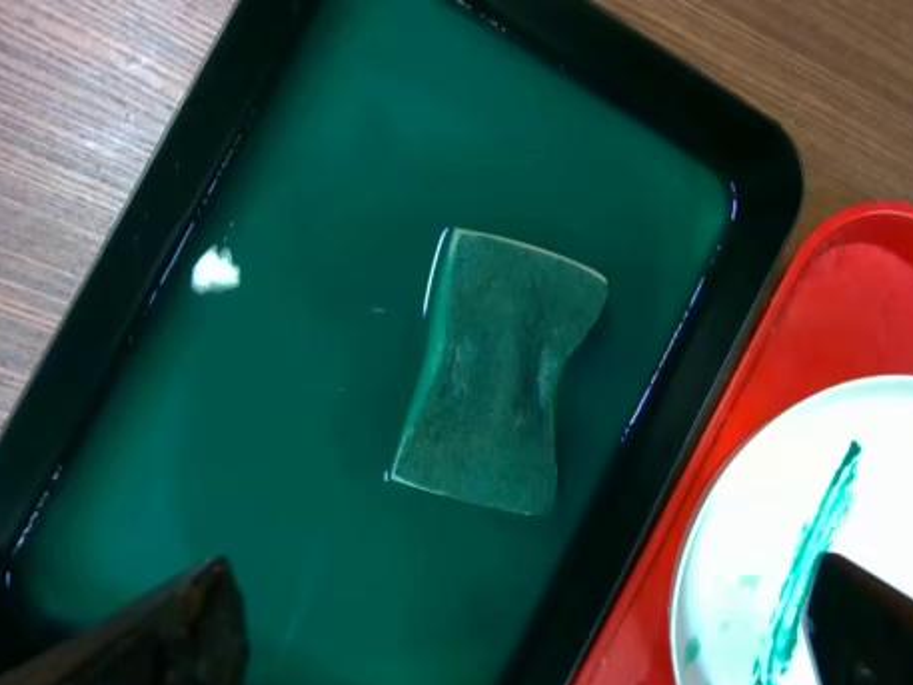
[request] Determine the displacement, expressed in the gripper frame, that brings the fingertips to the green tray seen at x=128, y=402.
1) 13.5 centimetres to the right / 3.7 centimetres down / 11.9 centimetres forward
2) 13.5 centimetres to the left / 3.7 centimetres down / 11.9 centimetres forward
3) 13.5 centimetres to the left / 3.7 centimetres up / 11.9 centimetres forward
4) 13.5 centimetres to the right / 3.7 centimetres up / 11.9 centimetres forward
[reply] 2
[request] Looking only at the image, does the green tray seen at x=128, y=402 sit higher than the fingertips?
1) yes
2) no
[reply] 1
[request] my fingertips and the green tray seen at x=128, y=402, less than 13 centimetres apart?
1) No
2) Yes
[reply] 1
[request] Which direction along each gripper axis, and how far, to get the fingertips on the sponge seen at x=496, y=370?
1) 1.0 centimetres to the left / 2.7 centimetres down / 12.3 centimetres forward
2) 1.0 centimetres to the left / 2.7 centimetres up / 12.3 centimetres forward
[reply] 1
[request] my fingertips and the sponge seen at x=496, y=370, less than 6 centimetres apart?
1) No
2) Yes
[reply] 1
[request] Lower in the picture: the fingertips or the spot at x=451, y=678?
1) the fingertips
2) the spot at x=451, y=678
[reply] 2
